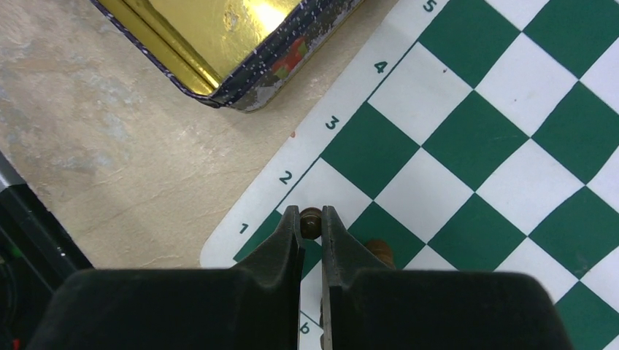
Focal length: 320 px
How distant is the spot at pixel (x=183, y=106) from the spot at pixel (x=355, y=109)? In inches, please.
=> 4 inches
what depth is the spot at pixel (x=355, y=109) at
In inches, please.
=> 6 inches
How far back from the lens is the spot at pixel (x=183, y=106)? In inches, please.
=> 7 inches
Please tell me whether the spot at pixel (x=82, y=301) or the spot at pixel (x=460, y=197) is farther from the camera.
=> the spot at pixel (x=460, y=197)
